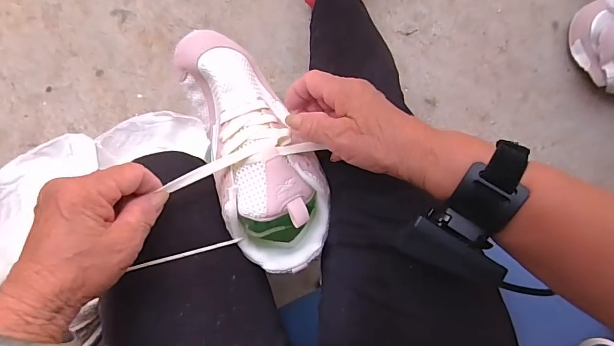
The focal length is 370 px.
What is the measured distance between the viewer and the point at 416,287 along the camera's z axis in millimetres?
318

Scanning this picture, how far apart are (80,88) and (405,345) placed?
27.03 inches

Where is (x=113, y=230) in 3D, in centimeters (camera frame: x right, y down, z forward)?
(-12.0, 3.6, 23.1)

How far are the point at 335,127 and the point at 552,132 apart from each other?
1.970ft

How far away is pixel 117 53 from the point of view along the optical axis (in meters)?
0.68

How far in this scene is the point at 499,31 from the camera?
68.9cm

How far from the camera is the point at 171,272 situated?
11.91 inches

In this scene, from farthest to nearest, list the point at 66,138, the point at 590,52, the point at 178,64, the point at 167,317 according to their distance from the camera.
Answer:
the point at 590,52 > the point at 66,138 > the point at 178,64 > the point at 167,317

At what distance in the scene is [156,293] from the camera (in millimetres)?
300

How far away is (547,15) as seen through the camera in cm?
68.5

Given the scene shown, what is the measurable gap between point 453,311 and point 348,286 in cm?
9.0

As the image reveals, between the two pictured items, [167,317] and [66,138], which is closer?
[167,317]

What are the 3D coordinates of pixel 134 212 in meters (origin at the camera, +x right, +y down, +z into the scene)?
(-0.117, 0.027, 0.255)

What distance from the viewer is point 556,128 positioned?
683 millimetres

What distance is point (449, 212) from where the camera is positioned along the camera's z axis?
258 mm

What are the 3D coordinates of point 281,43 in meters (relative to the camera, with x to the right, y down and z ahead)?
(-0.047, -0.239, 0.691)

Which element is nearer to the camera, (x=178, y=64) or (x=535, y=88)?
(x=178, y=64)

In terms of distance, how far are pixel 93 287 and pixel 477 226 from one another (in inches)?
9.56

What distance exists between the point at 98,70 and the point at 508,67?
0.75 m

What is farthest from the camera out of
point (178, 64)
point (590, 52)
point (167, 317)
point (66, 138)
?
point (590, 52)

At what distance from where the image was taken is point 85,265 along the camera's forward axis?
0.714 ft

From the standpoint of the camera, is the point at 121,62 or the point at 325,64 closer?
the point at 325,64

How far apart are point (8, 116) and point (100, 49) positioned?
205 millimetres
